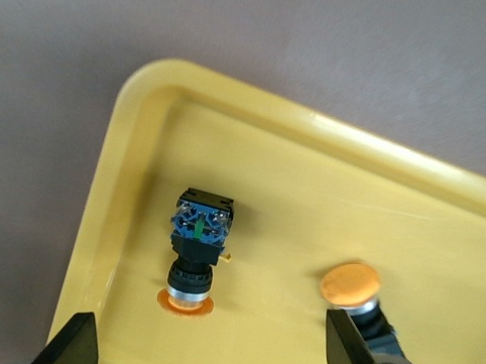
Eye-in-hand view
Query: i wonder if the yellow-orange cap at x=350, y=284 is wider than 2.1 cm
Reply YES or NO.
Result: YES
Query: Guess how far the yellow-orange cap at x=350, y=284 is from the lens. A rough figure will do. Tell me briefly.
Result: It's roughly 24 cm from the lens.
